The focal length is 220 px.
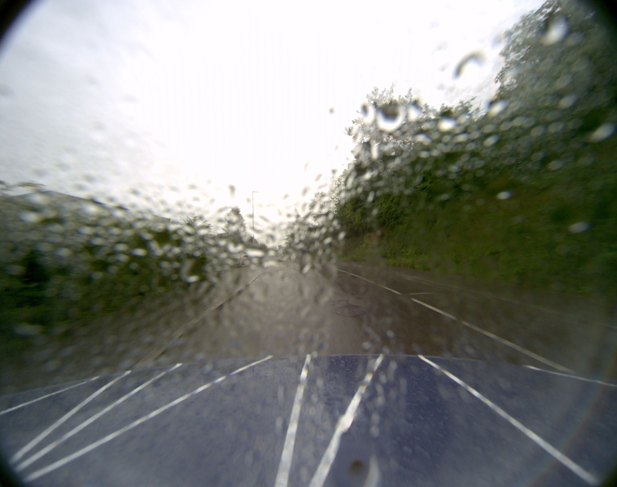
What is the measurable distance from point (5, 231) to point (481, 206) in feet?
43.9

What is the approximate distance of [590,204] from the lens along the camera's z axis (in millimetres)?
4820

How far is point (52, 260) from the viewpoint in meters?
3.62

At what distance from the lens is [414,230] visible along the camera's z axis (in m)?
13.4

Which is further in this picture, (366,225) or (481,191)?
(366,225)

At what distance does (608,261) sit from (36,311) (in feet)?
35.7

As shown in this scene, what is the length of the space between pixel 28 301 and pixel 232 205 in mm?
23682

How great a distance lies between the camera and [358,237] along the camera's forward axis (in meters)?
24.1

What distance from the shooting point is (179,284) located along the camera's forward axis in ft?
26.2

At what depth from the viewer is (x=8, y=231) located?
297 cm

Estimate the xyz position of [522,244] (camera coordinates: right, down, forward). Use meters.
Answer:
(6.92, -0.05, 7.04)

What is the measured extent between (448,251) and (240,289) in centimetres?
903

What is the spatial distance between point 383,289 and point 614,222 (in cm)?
558

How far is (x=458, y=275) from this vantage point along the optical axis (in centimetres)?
903

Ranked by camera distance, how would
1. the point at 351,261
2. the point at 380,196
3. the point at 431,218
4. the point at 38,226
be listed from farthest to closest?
the point at 351,261 > the point at 380,196 > the point at 431,218 > the point at 38,226

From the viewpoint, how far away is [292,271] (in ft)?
50.7

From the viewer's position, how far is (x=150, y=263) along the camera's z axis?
6.44 m

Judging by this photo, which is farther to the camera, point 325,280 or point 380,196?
point 380,196

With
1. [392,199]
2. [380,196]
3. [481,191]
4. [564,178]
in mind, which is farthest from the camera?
[380,196]

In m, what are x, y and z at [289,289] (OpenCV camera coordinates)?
(-0.82, 1.74, 8.57)

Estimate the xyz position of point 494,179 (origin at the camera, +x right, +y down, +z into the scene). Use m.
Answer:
(7.88, -2.81, 9.23)

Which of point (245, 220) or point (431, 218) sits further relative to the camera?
point (245, 220)

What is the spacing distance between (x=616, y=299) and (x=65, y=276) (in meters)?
11.0
